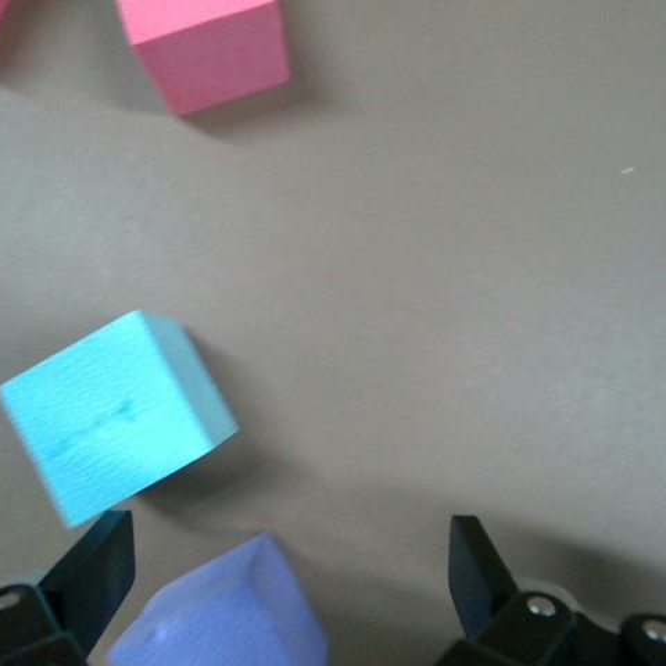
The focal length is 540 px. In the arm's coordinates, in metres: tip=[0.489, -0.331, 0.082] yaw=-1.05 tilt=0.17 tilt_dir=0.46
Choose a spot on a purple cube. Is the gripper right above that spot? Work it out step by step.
Purple cube: pixel (225, 619)
Going straight down, the gripper lands at: (303, 487)
Error right in the image ≈ -0.026 m
Error up in the image ≈ -0.035 m
Image right, in the arm's axes = (cos(yaw), sin(yaw)) = (cos(-1.05), sin(-1.05)) = (0.498, -0.867)
Image up, in the arm's axes = (-sin(yaw), cos(yaw)) = (0.867, 0.498)
Move = error right × image right + error up × image up = -0.026 × (0.498, -0.867) + (-0.035) × (0.867, 0.498) = (-0.043, 0.005) m
Target = tip + move = (0.489, -0.331) + (-0.043, 0.005) = (0.446, -0.326) m
Length of the move = √((-0.043)² + 0.005²) = 0.043 m
Lined up (within 0.02 m)? 0.043 ≥ 0.02, so no
